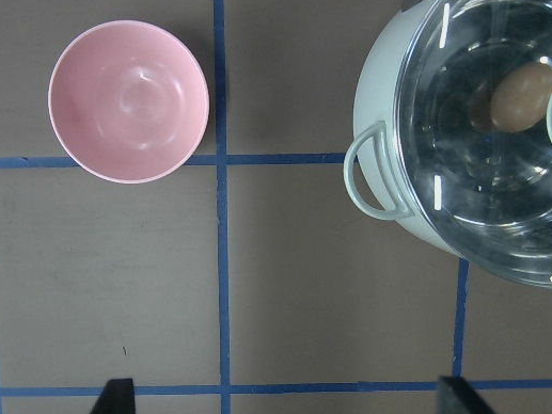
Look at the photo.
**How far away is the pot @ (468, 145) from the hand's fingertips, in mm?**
343

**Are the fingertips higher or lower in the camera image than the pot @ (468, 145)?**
lower

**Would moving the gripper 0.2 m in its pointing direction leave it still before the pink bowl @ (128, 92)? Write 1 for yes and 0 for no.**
1

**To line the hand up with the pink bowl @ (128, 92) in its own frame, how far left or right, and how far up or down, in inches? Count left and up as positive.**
[+4.7, +5.4]

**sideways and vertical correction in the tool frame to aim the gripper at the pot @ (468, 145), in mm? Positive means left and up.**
[-182, +86]

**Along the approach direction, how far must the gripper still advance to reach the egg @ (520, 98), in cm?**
25.0

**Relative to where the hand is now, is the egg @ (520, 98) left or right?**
right

